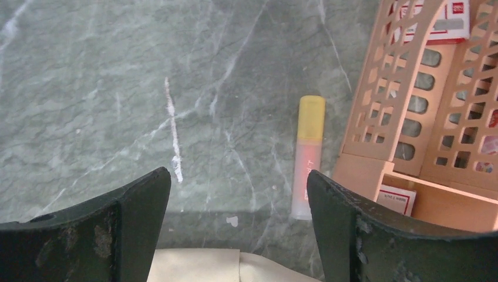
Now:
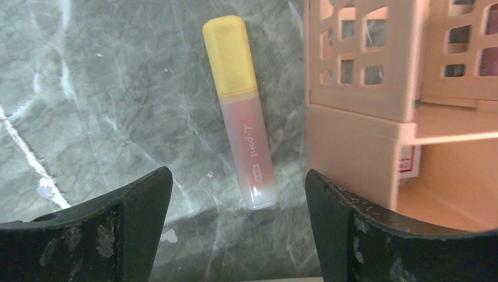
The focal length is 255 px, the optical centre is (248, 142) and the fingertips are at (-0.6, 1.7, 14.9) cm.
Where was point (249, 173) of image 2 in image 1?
[301, 193]
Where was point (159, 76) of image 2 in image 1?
[265, 117]
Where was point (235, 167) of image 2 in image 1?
[292, 186]
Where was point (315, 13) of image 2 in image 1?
[359, 100]
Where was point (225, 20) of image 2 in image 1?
[314, 98]
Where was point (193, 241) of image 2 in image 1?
[247, 230]
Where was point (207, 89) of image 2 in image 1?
[290, 132]
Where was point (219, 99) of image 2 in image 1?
[297, 140]
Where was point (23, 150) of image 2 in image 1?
[173, 136]
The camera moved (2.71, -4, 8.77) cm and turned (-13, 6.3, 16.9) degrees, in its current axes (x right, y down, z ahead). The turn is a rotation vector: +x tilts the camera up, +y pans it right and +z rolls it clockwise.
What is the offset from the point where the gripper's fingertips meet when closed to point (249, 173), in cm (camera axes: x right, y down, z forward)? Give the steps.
In image 1: (301, 193)
Lens distortion: small
With the camera's turn undone = (301, 193) rotated by (13, -6.3, -16.9) degrees = (276, 122)
Parallax in y = 122 - 173 = -51 px
Pixels from centre = 122 - 142 = -20 px
Depth = (focal length * move down - pixels from centre * move ahead) / parallax = (255 * (-4) - (-20) * 8.77) / (-51) = (-1020 - (-175.4)) / (-51) = -844.6 / (-51) = 16.6 cm
Right of the camera = (x - centre x) * depth / focal length = (249 - 248) * 16.6 / 255 = 0.1 cm
Down from the camera = (y - centre y) * depth / focal length = (173 - 142) * 16.6 / 255 = 2.0 cm
Offset = (right, down, depth) - fingertips = (0.1, 2.0, 16.6) - (-0.6, 1.7, 14.9) = (0.7, 0.3, 1.7) cm
Is that point where the fingertips would close? maybe
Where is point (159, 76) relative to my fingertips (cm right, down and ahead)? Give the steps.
In image 1: (265, 117)
Lens distortion: small
With the camera's turn undone = (265, 117) rotated by (13, -6.3, -16.9) degrees = (220, 57)
Parallax in x = 220 - 159 = 61 px
Pixels from centre = 220 - 248 = -28 px
Depth = (focal length * move right - pixels from centre * move ahead) / parallax = (255 * 2.71 - (-28) * 8.77) / 61 = (691.05 - (-245.56)) / 61 = 936.61 / 61 = 15.4 cm
Right of the camera = (x - centre x) * depth / focal length = (159 - 248) * 15.4 / 255 = -5.4 cm
Down from the camera = (y - centre y) * depth / focal length = (76 - 142) * 15.4 / 255 = -4.0 cm
Offset = (right, down, depth) - fingertips = (-5.4, -4.0, 15.4) - (-0.6, 1.7, 14.9) = (-4.8, -5.7, 0.5) cm
Is that point where the fingertips would close? no
